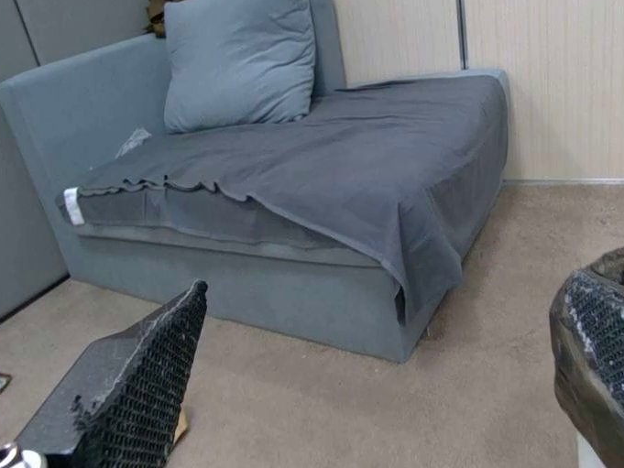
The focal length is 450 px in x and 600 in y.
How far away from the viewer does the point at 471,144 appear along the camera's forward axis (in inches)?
38.00

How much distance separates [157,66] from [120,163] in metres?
0.44

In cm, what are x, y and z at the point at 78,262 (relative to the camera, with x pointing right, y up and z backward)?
(-76.4, -7.2, -153.3)

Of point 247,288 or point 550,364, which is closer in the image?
point 550,364

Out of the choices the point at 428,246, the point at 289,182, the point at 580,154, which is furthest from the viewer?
the point at 580,154

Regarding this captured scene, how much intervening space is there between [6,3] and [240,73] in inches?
29.23

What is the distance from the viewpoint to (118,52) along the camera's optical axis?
5.466 feet

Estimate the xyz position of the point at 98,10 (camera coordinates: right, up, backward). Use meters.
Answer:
(-0.773, 0.609, -1.711)

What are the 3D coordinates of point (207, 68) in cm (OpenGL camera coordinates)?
(-33.9, 40.5, -151.1)

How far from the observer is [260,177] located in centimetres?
98.6

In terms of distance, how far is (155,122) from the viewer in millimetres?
1717

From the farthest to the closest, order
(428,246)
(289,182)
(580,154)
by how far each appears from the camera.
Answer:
(580,154) → (289,182) → (428,246)

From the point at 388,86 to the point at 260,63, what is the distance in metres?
0.40

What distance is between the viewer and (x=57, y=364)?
119.2cm

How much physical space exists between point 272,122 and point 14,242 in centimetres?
87.8

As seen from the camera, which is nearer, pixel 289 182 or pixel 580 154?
pixel 289 182

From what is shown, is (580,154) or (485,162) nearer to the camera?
(485,162)

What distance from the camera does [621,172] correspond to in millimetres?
1225

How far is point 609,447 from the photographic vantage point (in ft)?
1.29

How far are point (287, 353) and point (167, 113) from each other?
920mm

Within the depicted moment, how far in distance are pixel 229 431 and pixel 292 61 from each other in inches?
34.63

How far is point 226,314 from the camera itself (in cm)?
116.8

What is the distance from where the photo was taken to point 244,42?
1.45 meters
